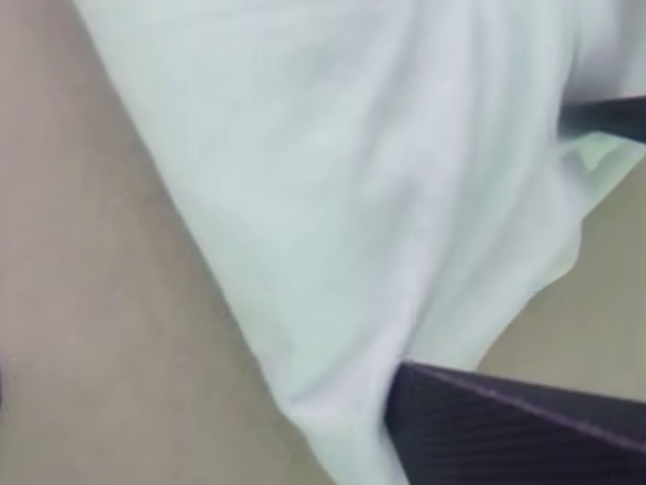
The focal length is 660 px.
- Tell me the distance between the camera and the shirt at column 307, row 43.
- Approx. 0.102 m
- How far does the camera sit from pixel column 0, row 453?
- Approx. 0.098 m
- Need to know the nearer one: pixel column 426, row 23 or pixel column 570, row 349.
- Pixel column 426, row 23
